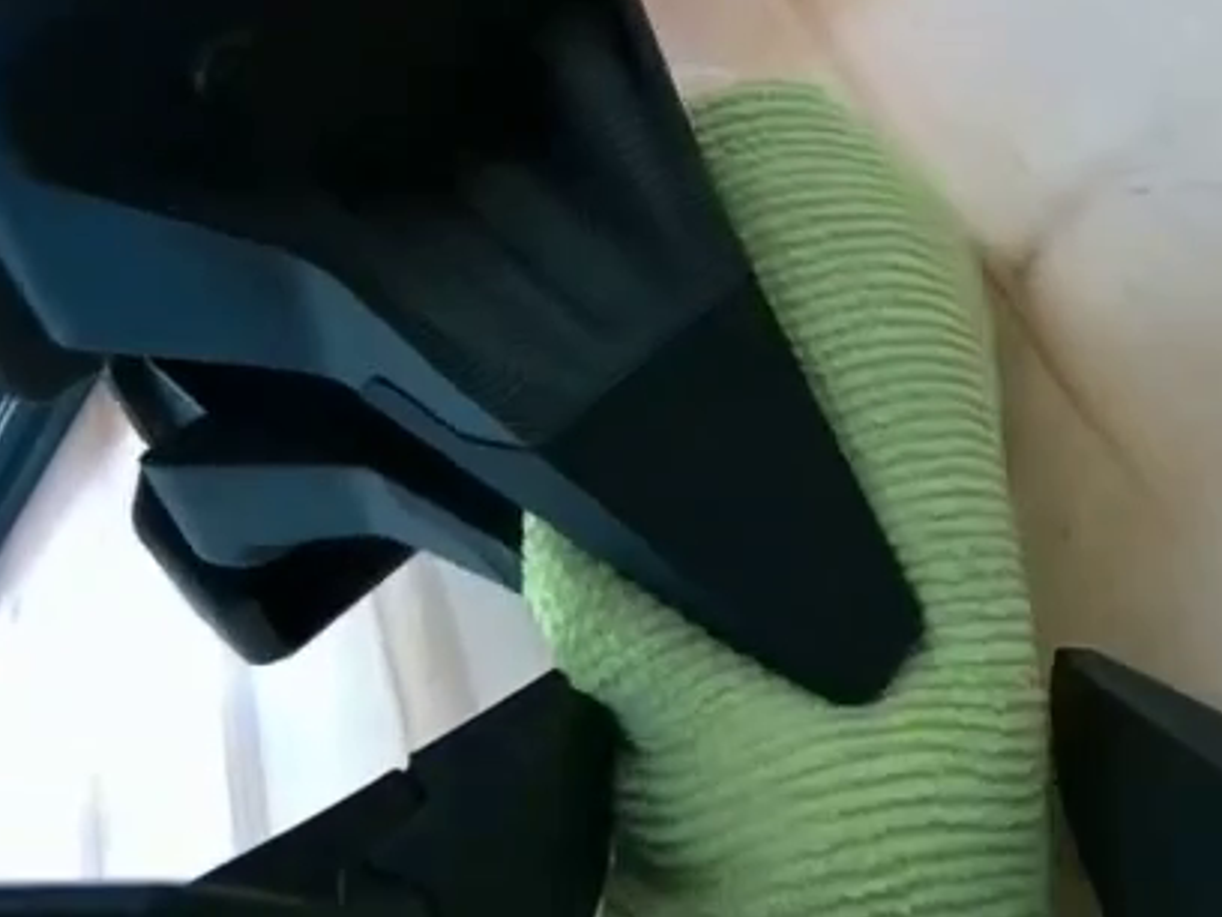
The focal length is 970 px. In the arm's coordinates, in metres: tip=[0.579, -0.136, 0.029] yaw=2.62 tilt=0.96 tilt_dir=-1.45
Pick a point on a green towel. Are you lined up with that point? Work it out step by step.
Green towel: at (825, 897)
Spot straight below the gripper: (840, 688)
Error right in the image ≈ 0.009 m
Error up in the image ≈ -0.022 m
Image right, in the arm's axes = (cos(yaw), sin(yaw)) = (cos(2.62), sin(2.62)) = (-0.867, 0.498)
Image up, in the arm's axes = (-sin(yaw), cos(yaw)) = (-0.498, -0.867)
Move = error right × image right + error up × image up = 0.009 × (-0.867, 0.498) + (-0.022) × (-0.498, -0.867) = (0.003, 0.024) m
New position = tip + move = (0.579, -0.136) + (0.003, 0.024) = (0.582, -0.112) m
Distance to move = √(0.003² + 0.024²) = 0.024 m
Lined up (within 0.02 m)? 0.024 ≥ 0.02, so no
